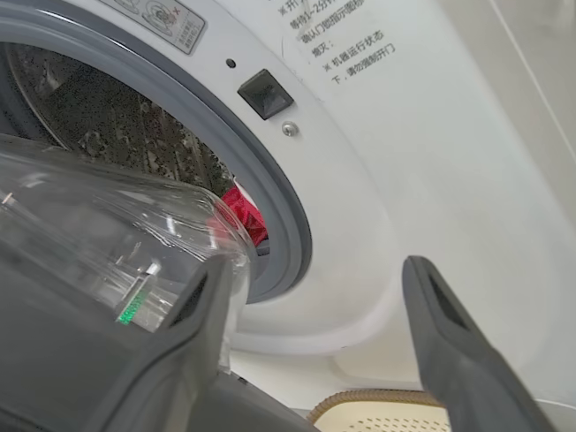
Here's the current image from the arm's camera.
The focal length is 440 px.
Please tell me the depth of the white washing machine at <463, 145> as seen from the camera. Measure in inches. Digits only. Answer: 7.2
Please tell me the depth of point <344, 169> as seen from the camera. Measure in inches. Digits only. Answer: 9.6
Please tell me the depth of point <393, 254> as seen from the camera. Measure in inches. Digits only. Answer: 11.2
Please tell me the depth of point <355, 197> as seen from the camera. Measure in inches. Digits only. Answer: 10.2
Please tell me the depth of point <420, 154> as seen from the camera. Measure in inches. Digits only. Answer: 7.6
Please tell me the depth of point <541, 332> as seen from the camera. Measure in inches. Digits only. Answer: 10.8
